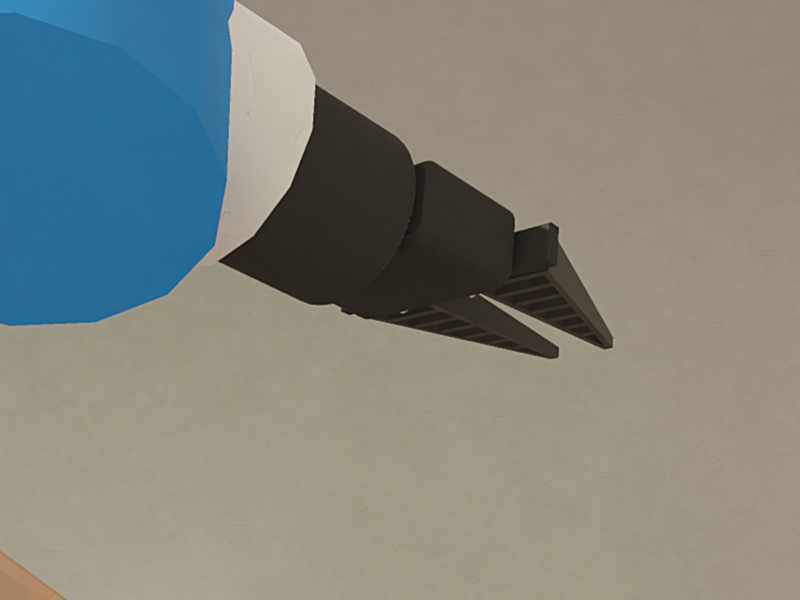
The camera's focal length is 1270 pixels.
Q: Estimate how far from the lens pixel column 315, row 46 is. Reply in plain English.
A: 101.4 in, roughly.
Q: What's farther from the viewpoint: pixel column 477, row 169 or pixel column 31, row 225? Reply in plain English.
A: Looks like pixel column 477, row 169.
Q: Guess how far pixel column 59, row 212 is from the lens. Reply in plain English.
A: 13.2 in from the camera.
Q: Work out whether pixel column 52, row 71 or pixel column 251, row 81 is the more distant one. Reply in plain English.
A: Pixel column 251, row 81 is deeper.
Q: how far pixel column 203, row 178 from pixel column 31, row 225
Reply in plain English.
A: I'd say 1.9 in.
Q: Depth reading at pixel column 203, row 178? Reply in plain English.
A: It's about 12.9 in away.
